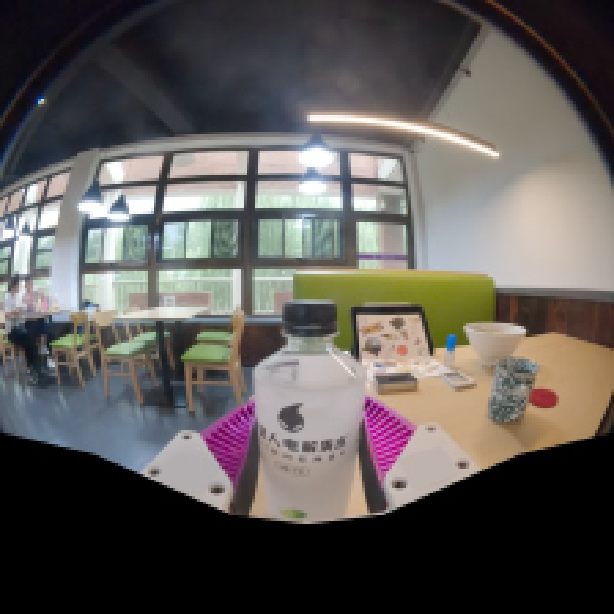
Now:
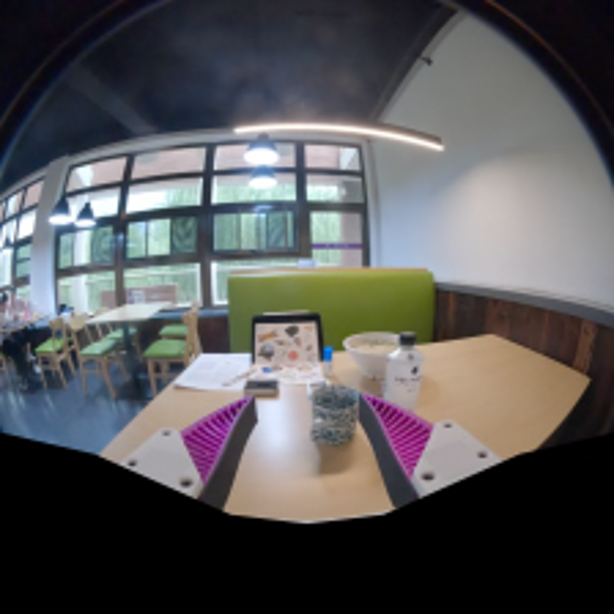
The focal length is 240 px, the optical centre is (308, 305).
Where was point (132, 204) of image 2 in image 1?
[170, 204]
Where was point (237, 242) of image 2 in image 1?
[281, 249]
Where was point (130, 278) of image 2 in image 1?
[162, 281]
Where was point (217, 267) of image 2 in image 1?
[260, 274]
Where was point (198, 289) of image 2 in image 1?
[238, 296]
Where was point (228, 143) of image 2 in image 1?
[272, 148]
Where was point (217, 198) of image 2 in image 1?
[260, 203]
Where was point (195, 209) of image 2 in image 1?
[238, 213]
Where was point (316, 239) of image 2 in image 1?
[363, 250]
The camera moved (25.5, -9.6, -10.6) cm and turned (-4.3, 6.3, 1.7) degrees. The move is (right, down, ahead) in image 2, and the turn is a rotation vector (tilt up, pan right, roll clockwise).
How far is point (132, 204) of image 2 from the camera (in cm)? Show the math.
Same point in image 1: (170, 204)
Lens distortion: too large to triangulate
Depth by eye ≈ 245.5 cm
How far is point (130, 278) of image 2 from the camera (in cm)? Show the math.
Same point in image 1: (162, 281)
Lens distortion: too large to triangulate
Depth by eye ≈ 262.8 cm
